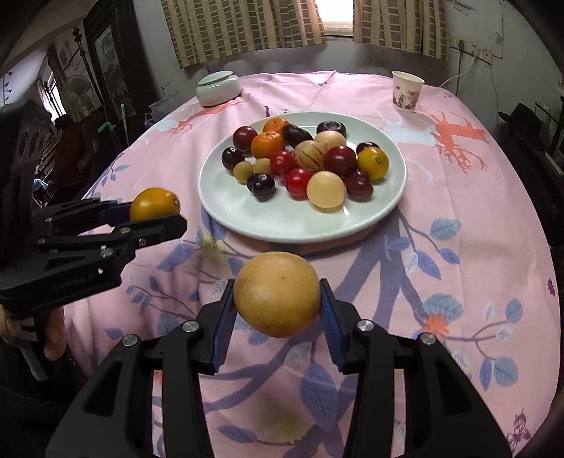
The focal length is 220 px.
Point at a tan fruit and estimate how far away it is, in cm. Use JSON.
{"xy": [277, 294], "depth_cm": 9.7}
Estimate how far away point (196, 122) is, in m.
0.467
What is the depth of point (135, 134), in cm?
135.5
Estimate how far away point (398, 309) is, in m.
0.153
